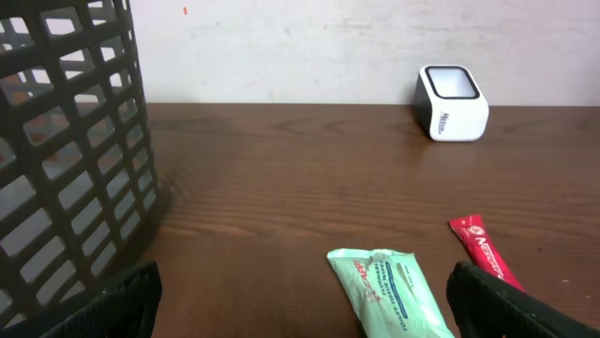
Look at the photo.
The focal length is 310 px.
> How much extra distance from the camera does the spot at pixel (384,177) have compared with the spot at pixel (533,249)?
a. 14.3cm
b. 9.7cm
b
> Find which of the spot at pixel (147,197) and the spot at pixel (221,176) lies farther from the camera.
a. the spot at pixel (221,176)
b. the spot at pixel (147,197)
a
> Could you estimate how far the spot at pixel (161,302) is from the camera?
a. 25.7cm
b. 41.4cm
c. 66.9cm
a
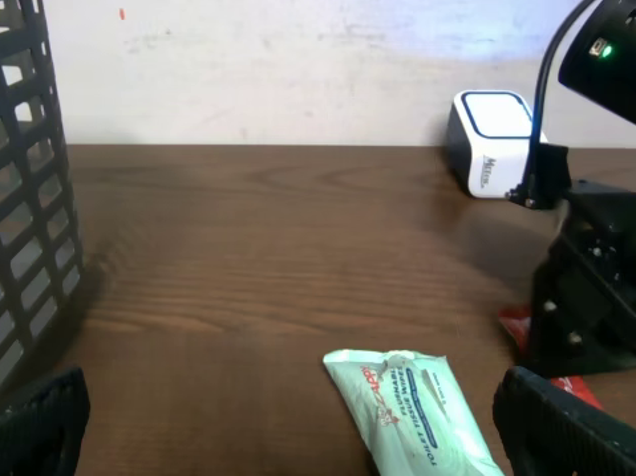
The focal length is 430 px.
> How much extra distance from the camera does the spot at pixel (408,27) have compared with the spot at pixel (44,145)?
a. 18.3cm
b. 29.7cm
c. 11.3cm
b
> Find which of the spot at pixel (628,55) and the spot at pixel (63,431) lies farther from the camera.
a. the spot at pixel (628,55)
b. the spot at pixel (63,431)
a
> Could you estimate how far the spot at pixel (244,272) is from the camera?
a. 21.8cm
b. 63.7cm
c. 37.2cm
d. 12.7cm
c
